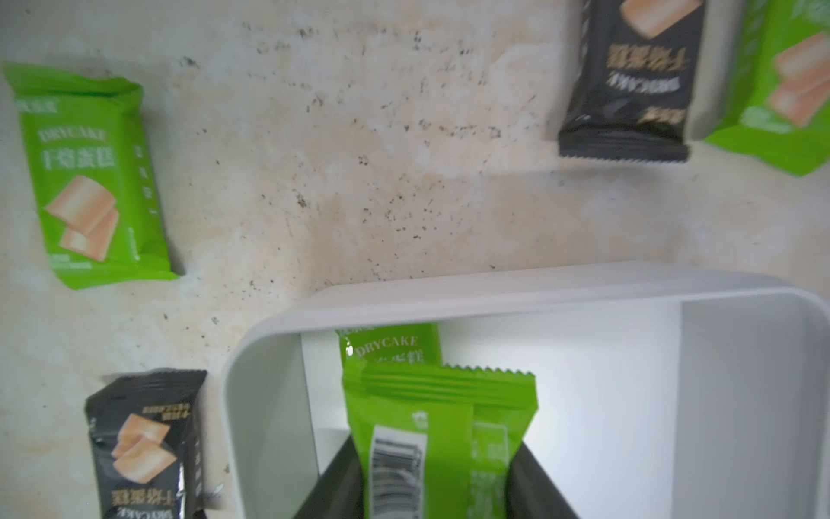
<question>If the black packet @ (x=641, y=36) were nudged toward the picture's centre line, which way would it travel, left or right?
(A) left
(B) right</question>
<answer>A</answer>
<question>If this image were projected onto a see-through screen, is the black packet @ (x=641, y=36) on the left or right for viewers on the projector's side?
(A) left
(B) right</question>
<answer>B</answer>
